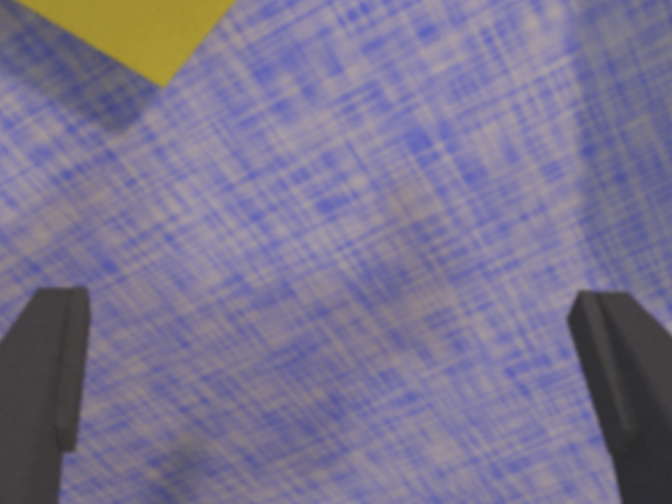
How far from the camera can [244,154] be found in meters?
0.259

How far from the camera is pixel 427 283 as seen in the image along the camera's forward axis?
0.988ft

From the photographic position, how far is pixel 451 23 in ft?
0.797

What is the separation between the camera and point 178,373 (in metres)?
0.311

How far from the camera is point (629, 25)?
252 millimetres

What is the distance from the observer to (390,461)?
1.171 ft
